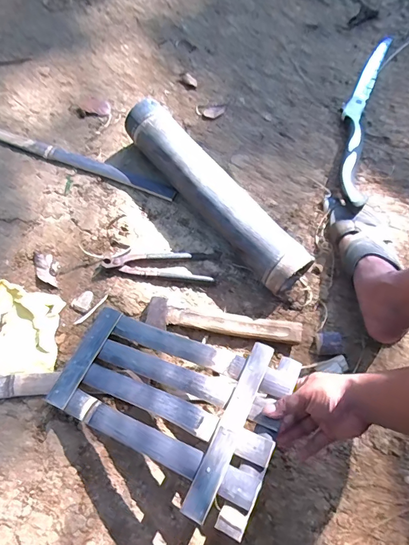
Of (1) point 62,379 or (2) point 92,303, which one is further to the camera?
(2) point 92,303

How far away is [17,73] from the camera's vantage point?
945 mm

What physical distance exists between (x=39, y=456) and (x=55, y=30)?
101.2 cm

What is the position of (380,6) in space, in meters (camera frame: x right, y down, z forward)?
(0.516, -0.779, 1.133)

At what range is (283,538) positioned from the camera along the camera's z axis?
567 millimetres

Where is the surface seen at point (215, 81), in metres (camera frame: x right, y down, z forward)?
(0.027, -0.472, 0.957)

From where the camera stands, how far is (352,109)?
2.983ft

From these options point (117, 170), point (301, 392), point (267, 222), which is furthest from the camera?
point (117, 170)

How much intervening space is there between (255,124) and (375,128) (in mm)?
284

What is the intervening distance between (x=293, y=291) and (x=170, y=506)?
0.409 meters

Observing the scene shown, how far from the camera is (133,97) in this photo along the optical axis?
92.6 centimetres

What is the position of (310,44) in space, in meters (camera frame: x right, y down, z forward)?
(0.288, -0.621, 1.052)

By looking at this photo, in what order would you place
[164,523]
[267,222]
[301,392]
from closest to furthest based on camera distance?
[301,392] < [164,523] < [267,222]

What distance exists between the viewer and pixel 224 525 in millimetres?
462

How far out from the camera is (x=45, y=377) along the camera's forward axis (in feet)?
2.078

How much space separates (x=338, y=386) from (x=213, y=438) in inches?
6.90

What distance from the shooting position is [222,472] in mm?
485

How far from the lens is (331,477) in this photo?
23.47 inches

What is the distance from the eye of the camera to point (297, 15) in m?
1.089

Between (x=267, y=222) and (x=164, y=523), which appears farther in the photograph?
(x=267, y=222)

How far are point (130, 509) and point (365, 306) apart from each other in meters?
0.493

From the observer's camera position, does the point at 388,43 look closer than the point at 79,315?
No

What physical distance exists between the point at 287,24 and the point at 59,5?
62.9cm
